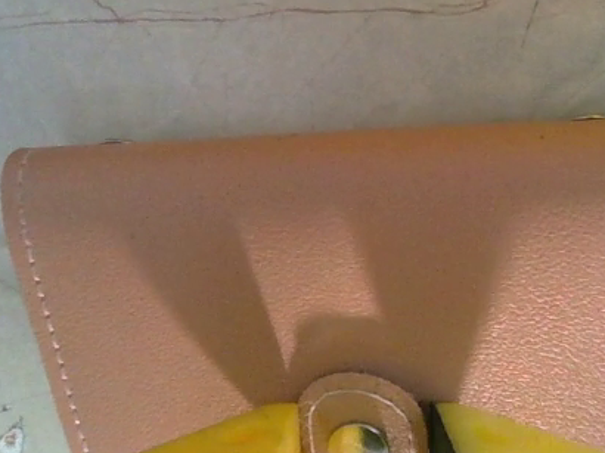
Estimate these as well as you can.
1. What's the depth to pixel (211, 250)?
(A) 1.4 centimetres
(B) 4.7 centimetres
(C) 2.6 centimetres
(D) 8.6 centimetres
D
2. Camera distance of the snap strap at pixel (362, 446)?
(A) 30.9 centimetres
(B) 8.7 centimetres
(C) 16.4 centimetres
B
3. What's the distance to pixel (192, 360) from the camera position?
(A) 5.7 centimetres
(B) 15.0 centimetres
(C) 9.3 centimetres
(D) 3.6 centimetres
C
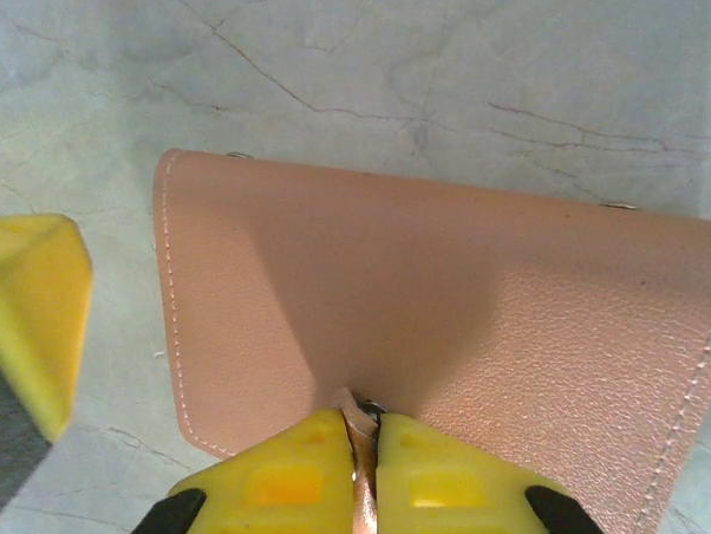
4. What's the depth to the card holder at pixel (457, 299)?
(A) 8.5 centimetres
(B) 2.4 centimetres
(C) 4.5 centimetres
A
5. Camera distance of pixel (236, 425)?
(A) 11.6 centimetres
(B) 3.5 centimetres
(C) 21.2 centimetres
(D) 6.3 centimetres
A
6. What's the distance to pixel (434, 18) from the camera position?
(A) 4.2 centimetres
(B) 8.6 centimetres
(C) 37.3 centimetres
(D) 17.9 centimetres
B
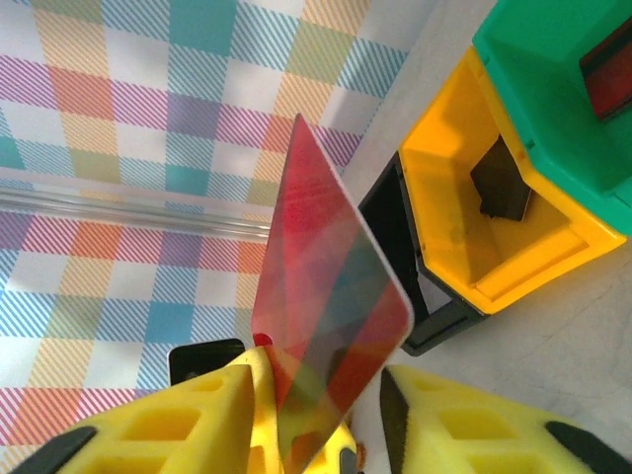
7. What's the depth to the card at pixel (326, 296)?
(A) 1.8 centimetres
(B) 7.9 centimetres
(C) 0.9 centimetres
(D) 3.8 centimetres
B
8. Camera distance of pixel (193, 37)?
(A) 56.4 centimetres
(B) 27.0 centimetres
A
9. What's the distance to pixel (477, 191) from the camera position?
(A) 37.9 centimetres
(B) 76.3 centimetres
A
